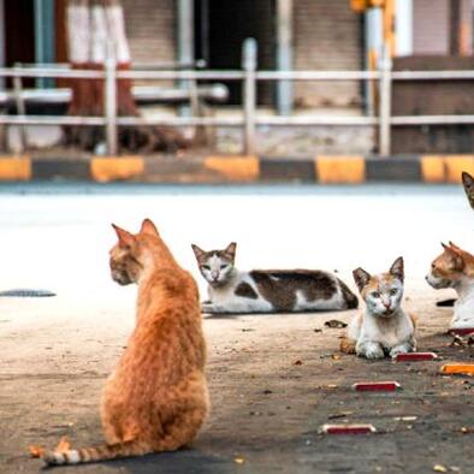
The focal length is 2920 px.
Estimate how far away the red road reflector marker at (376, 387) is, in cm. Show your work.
Opposite edges: (352, 386), (400, 386)
Real size across the view ≈ 18.3 cm
Apparent size = 400 - 352 = 48 px
Distance from the camera = focal length · real size / apparent size = 2920 · 18.3 / 48 = 1113.2 cm
